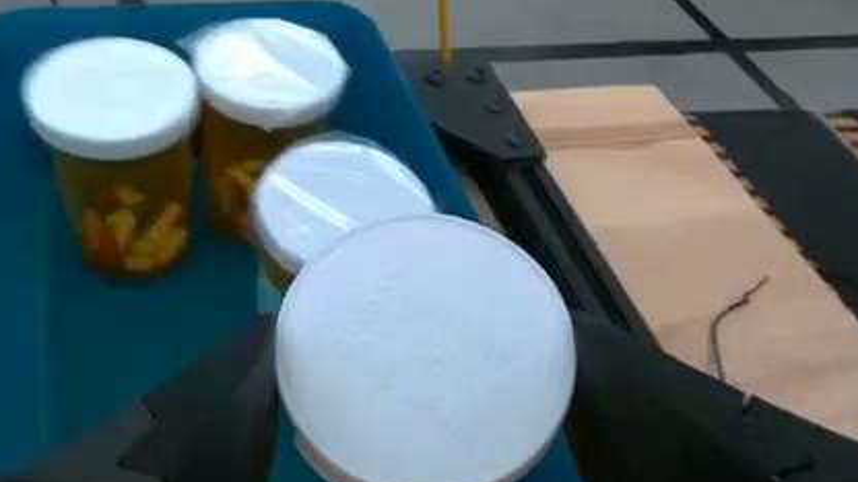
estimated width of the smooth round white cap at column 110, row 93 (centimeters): 4.3
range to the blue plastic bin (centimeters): 19.8
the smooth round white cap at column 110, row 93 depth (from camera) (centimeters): 17.6
